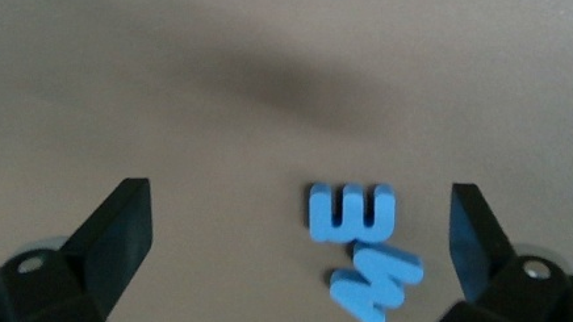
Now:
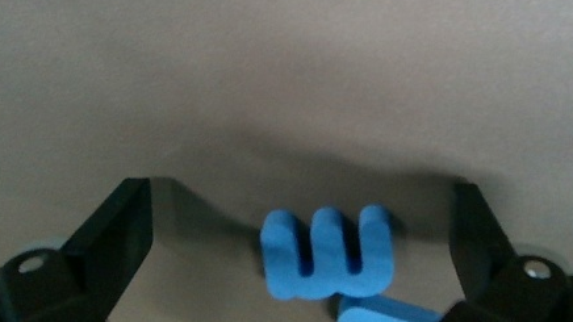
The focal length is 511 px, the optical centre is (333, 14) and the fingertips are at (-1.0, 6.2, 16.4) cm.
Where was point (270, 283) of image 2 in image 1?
[311, 230]
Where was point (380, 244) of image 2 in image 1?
[387, 208]
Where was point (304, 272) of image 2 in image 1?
[335, 224]
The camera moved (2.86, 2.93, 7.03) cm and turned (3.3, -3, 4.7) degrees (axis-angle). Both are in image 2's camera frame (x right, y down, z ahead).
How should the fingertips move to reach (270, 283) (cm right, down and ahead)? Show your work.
Match in image 1: (311, 230)
Lens distortion: small
Without the rotation = (311, 230) rotated by (-3.3, 3, -4.7) degrees = (357, 266)
Parallax in x = 357 - 270 = 87 px
Pixels from centre = 357 - 333 = 24 px
Depth = (focal length * move right - pixels from centre * move ahead) / parallax = (511 * 2.86 - 24 * 7.03) / 87 = (1461.46 - 168.72) / 87 = 1292.74 / 87 = 14.9 cm
Right of the camera = (x - centre x) * depth / focal length = (270 - 333) * 14.9 / 511 = -1.8 cm
Down from the camera = (y - centre y) * depth / focal length = (283 - 14) * 14.9 / 511 = 7.8 cm
Offset = (right, down, depth) - fingertips = (-1.8, 7.8, 14.9) - (-1.0, 6.2, 16.4) = (-0.8, 1.6, -1.5) cm
Between the fingers? maybe
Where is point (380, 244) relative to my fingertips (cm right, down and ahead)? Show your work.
Match in image 1: (387, 208)
Lens distortion: small
Without the rotation = (387, 208) rotated by (-3.3, 3, -4.7) degrees = (433, 238)
Parallax in x = 433 - 380 = 53 px
Pixels from centre = 433 - 333 = 100 px
Depth = (focal length * move right - pixels from centre * move ahead) / parallax = (511 * 2.86 - 100 * 7.03) / 53 = (1461.46 - 703) / 53 = 758.46 / 53 = 14.3 cm
Right of the camera = (x - centre x) * depth / focal length = (380 - 333) * 14.3 / 511 = 1.3 cm
Down from the camera = (y - centre y) * depth / focal length = (244 - 14) * 14.3 / 511 = 6.4 cm
Offset = (right, down, depth) - fingertips = (1.3, 6.4, 14.3) - (-1.0, 6.2, 16.4) = (2.3, 0.2, -2.1) cm
Between the fingers? maybe
